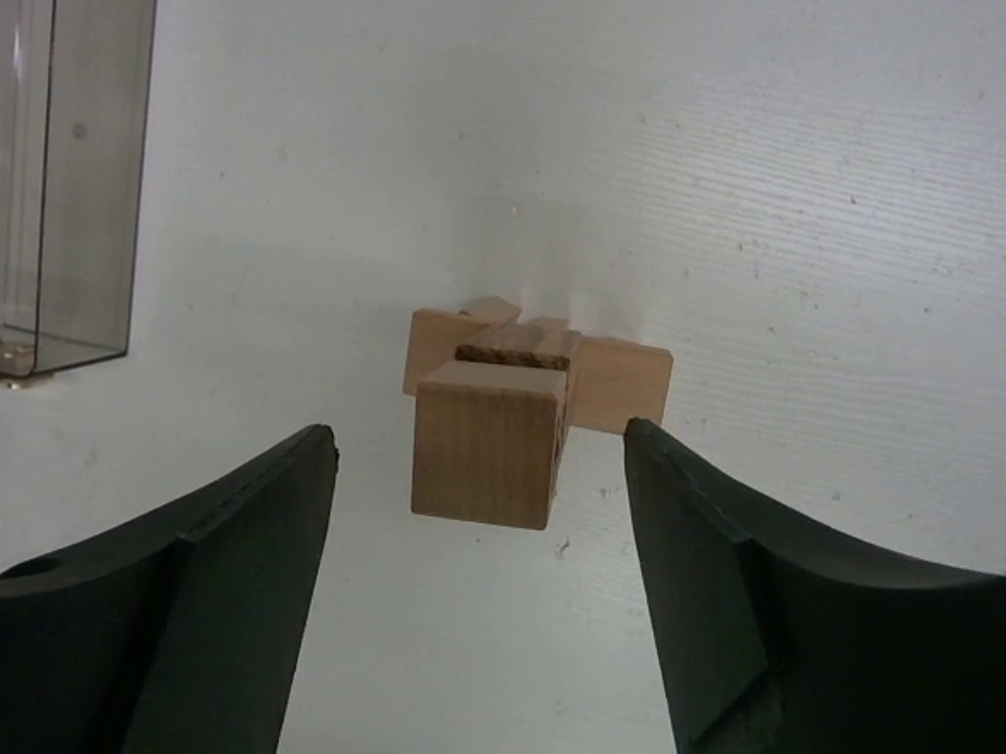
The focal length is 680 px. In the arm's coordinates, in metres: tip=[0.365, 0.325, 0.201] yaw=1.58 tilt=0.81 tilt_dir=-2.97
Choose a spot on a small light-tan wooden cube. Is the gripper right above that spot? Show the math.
Small light-tan wooden cube: pixel (490, 421)
Going straight down, the gripper lands at: (479, 435)
Error right in the picture ≈ 0.004 m
Error up in the picture ≈ 0.004 m
Picture right, in the arm's axes = (cos(yaw), sin(yaw)) = (cos(1.58), sin(1.58)) = (-0.009, 1.000)
Picture up, in the arm's axes = (-sin(yaw), cos(yaw)) = (-1.000, -0.009)
Move = error right × picture right + error up × picture up = 0.004 × (-0.009, 1.000) + 0.004 × (-1.000, -0.009) = (-0.004, 0.004) m
New position = tip + move = (0.365, 0.325) + (-0.004, 0.004) = (0.361, 0.329) m
Distance to move = √((-0.004)² + 0.004²) = 0.006 m
Lined up (within 0.02 m)? 0.006 < 0.02, so yes
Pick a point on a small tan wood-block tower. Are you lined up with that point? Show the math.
Small tan wood-block tower: pixel (502, 385)
Going straight down, the gripper lands at: (479, 435)
Error right in the picture ≈ 0.006 m
Error up in the picture ≈ 0.011 m
Picture right, in the arm's axes = (cos(yaw), sin(yaw)) = (cos(1.58), sin(1.58)) = (-0.009, 1.000)
Picture up, in the arm's axes = (-sin(yaw), cos(yaw)) = (-1.000, -0.009)
Move = error right × picture right + error up × picture up = 0.006 × (-0.009, 1.000) + 0.011 × (-1.000, -0.009) = (-0.011, 0.006) m
New position = tip + move = (0.365, 0.325) + (-0.011, 0.006) = (0.354, 0.331) m
Distance to move = √((-0.011)² + 0.006²) = 0.013 m
Lined up (within 0.02 m)? 0.013 < 0.02, so yes
